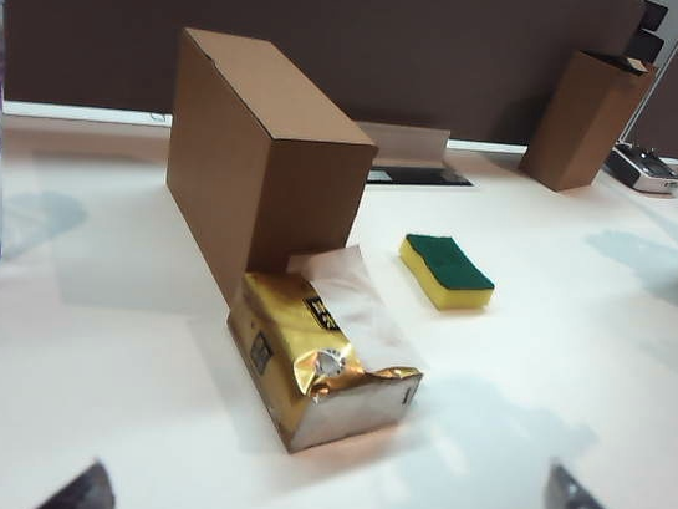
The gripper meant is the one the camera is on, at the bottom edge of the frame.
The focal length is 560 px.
Question: Is the brown cardboard box @ <269, 164> to your left, gripper-wise?
Answer: yes

Question: Would the brown cardboard box @ <269, 164> remain out ahead of the end effector after it moves 70 centimetres forward?
Answer: no

